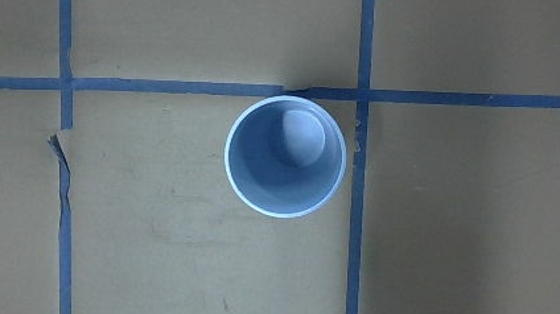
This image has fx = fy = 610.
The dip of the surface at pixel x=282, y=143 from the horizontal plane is 2°.
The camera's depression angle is 80°.
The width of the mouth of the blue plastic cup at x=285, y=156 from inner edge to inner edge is 7.2 cm.
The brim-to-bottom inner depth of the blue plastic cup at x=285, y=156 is 10.2 cm.
